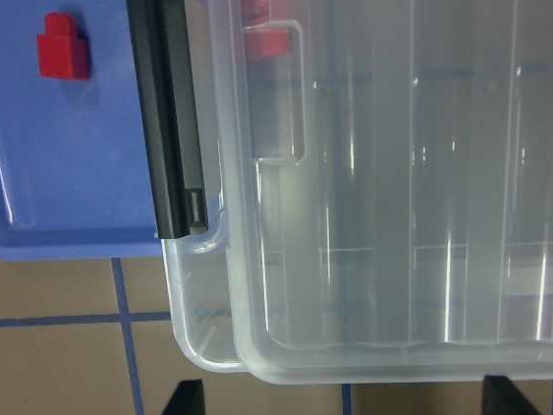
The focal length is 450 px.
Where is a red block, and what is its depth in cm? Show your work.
Location: (64, 55)
Edges: (63, 12), (63, 79)
Size in the image = 79 - 12 = 67 px
Real size ≈ 5.9 cm
Depth = focal length * real size / size in the image = 450 * 5.9 / 67 = 39.6 cm
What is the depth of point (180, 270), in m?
0.285
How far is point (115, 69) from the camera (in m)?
0.421
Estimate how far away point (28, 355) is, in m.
0.492
